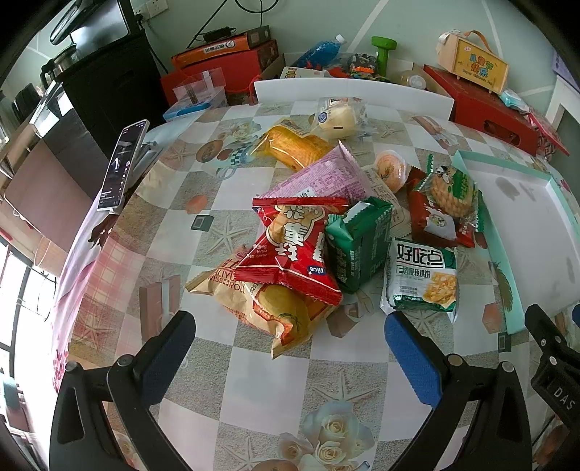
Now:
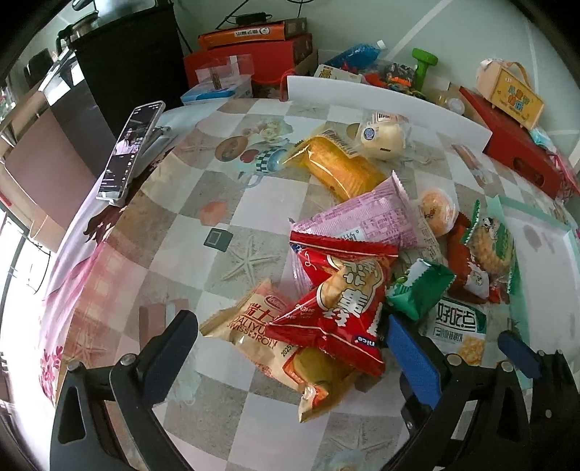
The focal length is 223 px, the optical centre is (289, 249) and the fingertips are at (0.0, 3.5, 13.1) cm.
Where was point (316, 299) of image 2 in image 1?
[266, 236]
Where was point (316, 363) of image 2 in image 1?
[280, 300]
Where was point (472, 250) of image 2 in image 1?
[429, 197]
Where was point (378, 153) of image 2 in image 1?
[334, 132]
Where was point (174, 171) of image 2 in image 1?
[162, 176]
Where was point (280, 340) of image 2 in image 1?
[247, 280]
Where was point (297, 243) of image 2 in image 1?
[258, 206]
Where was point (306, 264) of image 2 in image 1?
[264, 219]
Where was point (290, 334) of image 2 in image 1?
[254, 274]
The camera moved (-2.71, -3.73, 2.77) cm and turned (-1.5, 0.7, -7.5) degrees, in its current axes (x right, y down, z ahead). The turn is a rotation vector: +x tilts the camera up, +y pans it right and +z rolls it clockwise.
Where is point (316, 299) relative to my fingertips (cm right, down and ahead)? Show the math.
In image 1: (266, 236)
Lens distortion: small
With the camera's turn undone = (266, 236) rotated by (1.5, -0.7, 7.5) degrees = (265, 227)
Shift in y = 227 − 299 = -72 px
Pixels from centre = 227 − 249 = -22 px
Depth = (focal length × move down − pixels from centre × move ahead) / shift = (223 × (-3.73) − (-22) × 2.77) / (-72) = (-831.79 − (-60.94)) / (-72) = -770.85 / (-72) = 10.7 cm
Right of the camera = (x − centre x) × depth / focal length = (316 − 289) × 10.7 / 223 = 1.3 cm
Down from the camera = (y − centre y) × depth / focal length = (299 − 249) × 10.7 / 223 = 2.4 cm
Offset = (right, down, depth) − fingertips = (1.3, 2.4, 10.7) − (0.0, 3.5, 13.1) = (1.3, -1.1, -2.4) cm
Between the fingers? maybe
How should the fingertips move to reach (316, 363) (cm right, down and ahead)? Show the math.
In image 1: (280, 300)
Lens distortion: too large to triangulate
Depth ≈ 11.3 cm
Right of the camera ≈ 1.6 cm
Down from the camera ≈ 6.4 cm
Offset = (right, down, depth) − fingertips = (1.6, 6.4, 11.3) − (0.0, 3.5, 13.1) = (1.6, 2.9, -1.8) cm
Between the fingers? no
